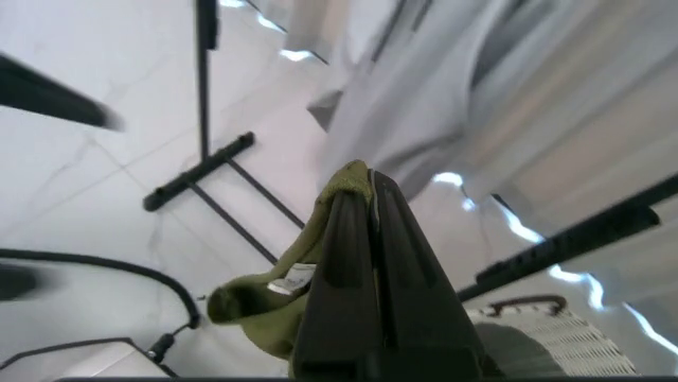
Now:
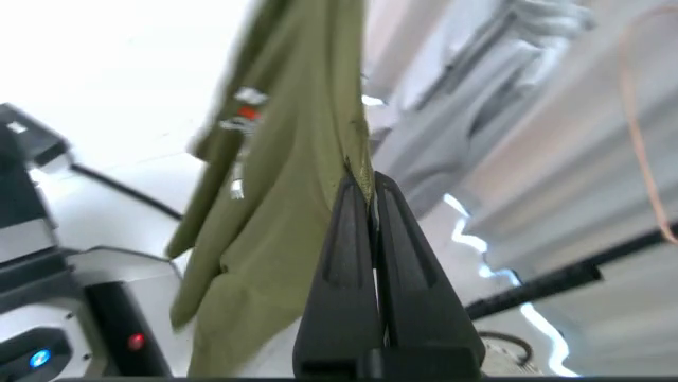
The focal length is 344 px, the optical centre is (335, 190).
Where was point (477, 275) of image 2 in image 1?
[457, 211]
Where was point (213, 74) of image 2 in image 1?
[100, 75]
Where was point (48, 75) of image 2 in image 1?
out of view
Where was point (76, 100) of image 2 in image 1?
out of view
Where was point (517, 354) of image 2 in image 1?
[549, 307]
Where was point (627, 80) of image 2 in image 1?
out of view
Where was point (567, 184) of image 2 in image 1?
[535, 94]
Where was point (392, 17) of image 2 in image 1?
out of view
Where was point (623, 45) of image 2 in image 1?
out of view
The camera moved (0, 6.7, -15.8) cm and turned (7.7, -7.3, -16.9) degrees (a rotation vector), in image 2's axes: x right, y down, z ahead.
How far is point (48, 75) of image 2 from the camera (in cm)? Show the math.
Same point in image 1: out of view, so can't triangulate
Depth ≈ 114.4 cm
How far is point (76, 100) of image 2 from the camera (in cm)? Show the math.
Same point in image 1: out of view, so can't triangulate
Depth ≈ 113.6 cm
